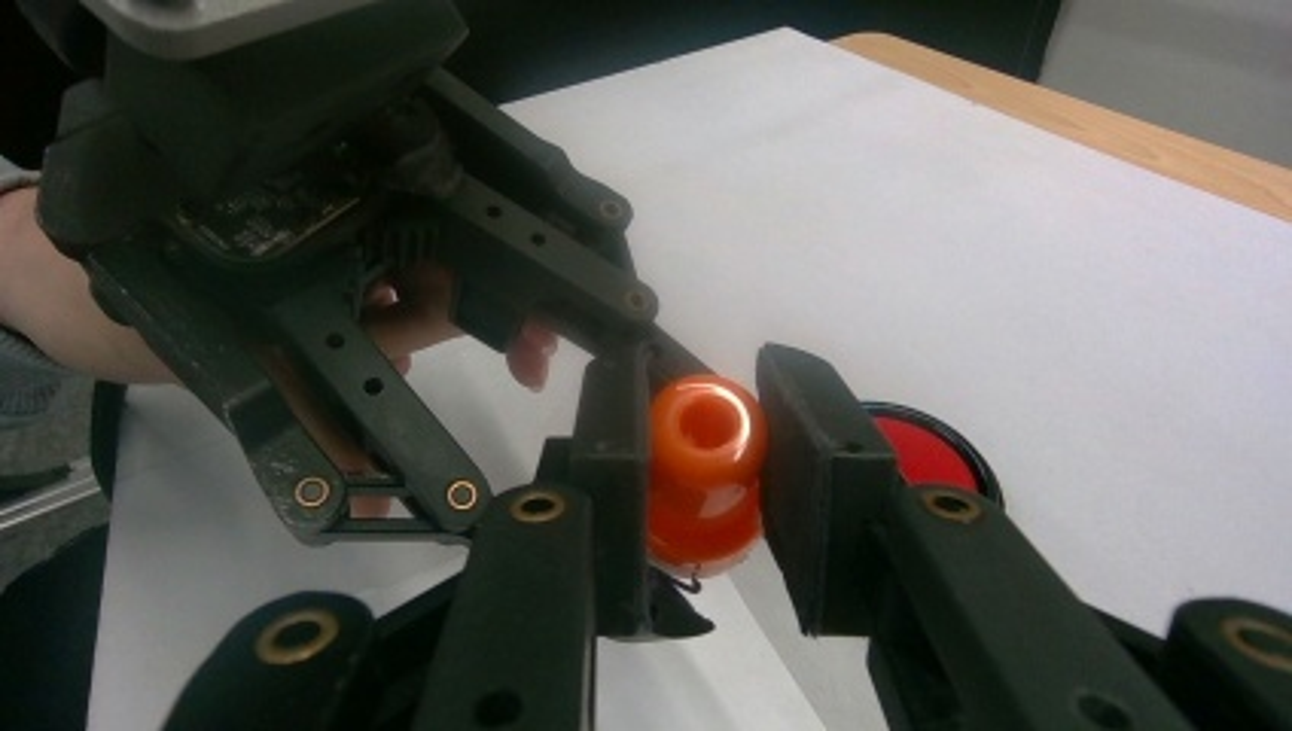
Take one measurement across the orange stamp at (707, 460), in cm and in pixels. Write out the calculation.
Physical size ≈ 3.0 cm
Edge pixels: (703, 577), (710, 376)
Size in the image = √((710 - 703)² + (577 - 376)²) = 201 px
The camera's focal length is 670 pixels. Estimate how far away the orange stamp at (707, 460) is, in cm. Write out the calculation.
Depth = focal length · physical size / size in the image = 670 · 3.0 / 201 = 10.0 cm
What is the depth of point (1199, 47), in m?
1.294
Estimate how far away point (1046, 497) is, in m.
0.211
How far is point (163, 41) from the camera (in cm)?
6.5
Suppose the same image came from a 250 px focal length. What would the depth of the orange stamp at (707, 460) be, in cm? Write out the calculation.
Depth = focal length · physical size / size in the image = 250 · 3.0 / 201 = 3.7 cm
